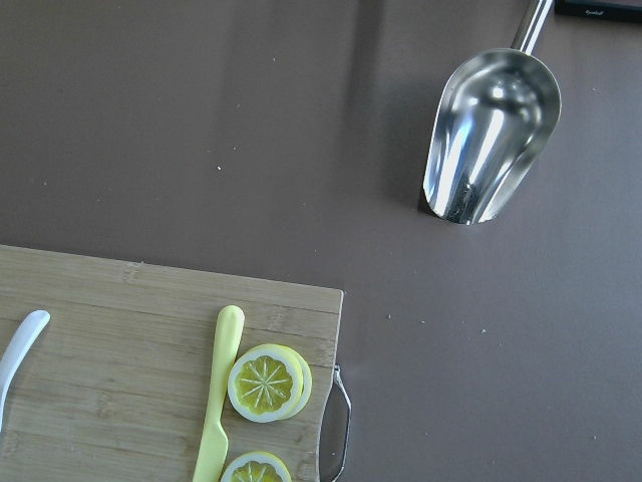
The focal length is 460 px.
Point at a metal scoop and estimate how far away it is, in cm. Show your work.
Position in the image: (500, 104)
Edge pixels: (447, 81), (547, 137)
Apparent size = sqrt((547 - 447)**2 + (137 - 81)**2) = 115 px
True size ~ 9.7 cm
Depth = focal length * true size / apparent size = 460 * 9.7 / 115 = 38.8 cm
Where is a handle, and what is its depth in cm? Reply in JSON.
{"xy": [534, 20], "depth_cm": 38.6}
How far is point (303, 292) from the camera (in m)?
0.40
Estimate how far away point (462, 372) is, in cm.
39.5
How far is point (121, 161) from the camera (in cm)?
44.0
